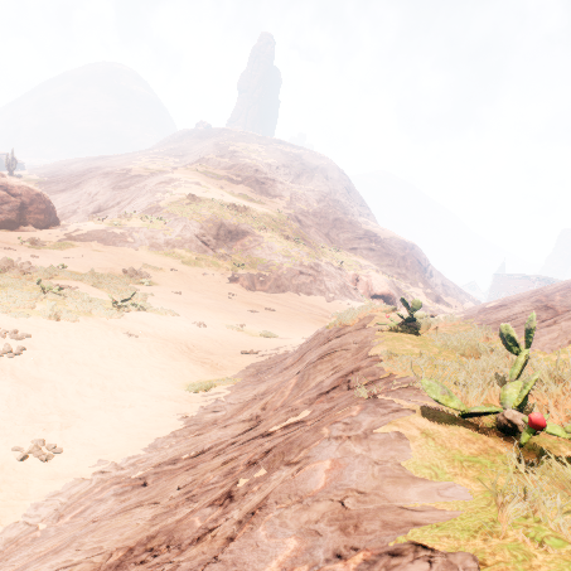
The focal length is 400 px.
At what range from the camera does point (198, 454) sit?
151 inches

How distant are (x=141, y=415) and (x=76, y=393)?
1.48 meters

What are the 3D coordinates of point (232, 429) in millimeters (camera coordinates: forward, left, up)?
(4522, 611, -1629)

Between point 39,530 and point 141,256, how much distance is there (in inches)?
925

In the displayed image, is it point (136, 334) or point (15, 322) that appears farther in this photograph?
point (136, 334)

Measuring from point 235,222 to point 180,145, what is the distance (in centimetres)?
4747

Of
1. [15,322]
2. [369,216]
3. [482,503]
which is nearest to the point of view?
[482,503]

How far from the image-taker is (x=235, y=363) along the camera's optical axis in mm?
10009

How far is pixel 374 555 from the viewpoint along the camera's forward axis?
1044 mm

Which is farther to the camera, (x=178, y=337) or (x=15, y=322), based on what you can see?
(x=178, y=337)

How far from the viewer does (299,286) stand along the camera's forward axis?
31485mm

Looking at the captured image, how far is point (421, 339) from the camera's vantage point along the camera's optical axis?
5.11 metres

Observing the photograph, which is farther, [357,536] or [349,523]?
[349,523]

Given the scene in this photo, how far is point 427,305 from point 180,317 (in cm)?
4040

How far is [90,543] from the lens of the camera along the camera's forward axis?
2219 mm

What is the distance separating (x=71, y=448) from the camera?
4637 mm

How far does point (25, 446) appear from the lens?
4611 mm

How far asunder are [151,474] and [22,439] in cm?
241

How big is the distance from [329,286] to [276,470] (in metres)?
32.3

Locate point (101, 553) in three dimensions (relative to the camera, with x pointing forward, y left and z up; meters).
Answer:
(1.96, 0.94, -1.36)

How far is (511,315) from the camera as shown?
698 cm

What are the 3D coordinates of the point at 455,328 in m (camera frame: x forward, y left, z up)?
(6.92, -2.79, -0.71)

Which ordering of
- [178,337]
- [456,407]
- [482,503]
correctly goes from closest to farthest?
[482,503]
[456,407]
[178,337]
